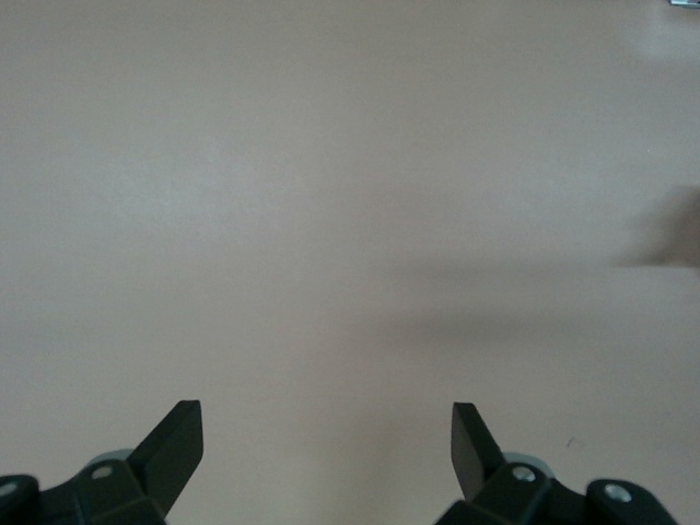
point <514, 24> camera distance - 58.8 centimeters.
measured depth of point <30, 51> - 56.4 centimeters.
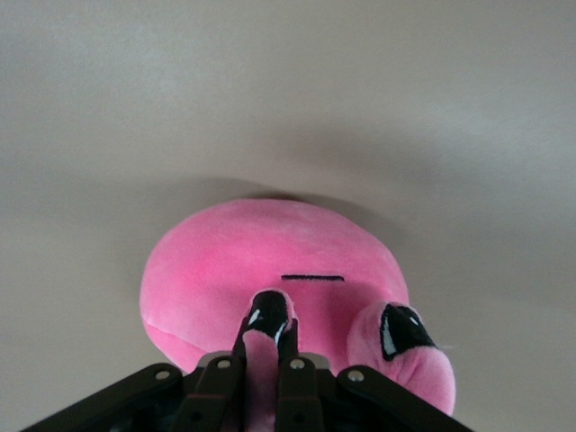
point <525, 175> camera distance - 30.2 centimeters.
measured depth of point <130, 328> - 33.7 centimeters.
